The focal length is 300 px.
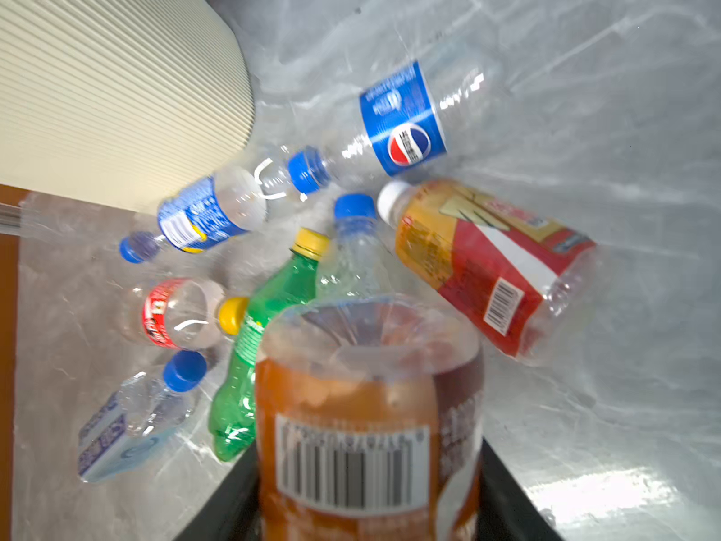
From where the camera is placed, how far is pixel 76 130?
0.238 metres

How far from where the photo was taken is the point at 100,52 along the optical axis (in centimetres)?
21.0

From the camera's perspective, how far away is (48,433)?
1.503ft

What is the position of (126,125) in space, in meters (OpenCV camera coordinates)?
(-0.190, -0.111, 0.251)

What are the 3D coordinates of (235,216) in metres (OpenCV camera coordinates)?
(-0.103, -0.042, 0.254)

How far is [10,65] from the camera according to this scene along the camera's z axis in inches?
7.43

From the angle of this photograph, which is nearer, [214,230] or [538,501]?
[538,501]

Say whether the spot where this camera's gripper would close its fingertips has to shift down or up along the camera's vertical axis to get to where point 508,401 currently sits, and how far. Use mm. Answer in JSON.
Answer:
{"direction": "down", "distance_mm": 27}

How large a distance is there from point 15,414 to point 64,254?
0.856ft

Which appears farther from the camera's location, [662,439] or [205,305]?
[205,305]

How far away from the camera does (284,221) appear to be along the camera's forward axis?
0.289 m

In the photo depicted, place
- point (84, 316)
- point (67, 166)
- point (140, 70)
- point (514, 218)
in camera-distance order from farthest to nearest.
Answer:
point (84, 316)
point (67, 166)
point (140, 70)
point (514, 218)

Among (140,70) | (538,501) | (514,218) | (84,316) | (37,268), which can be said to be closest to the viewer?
(514,218)

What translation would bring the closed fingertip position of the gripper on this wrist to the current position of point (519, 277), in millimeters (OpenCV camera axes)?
(65, -45, 30)

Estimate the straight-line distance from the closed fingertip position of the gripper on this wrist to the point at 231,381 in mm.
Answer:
154

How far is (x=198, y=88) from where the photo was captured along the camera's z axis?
0.886 feet

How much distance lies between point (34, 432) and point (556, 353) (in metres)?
0.702

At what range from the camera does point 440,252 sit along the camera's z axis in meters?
0.156

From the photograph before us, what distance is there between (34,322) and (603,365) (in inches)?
30.53

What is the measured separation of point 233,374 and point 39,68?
0.222 meters

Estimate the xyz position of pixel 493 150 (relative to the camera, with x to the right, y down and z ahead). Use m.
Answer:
(0.092, -0.078, 0.205)

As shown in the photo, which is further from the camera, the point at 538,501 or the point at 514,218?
the point at 538,501

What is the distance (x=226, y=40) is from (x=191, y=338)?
0.955 ft

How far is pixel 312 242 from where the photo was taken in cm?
21.4

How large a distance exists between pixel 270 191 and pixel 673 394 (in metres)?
0.275

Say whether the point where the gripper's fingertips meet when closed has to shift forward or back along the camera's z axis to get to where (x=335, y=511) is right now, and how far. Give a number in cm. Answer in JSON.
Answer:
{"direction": "back", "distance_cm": 4.0}

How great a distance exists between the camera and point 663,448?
150 millimetres
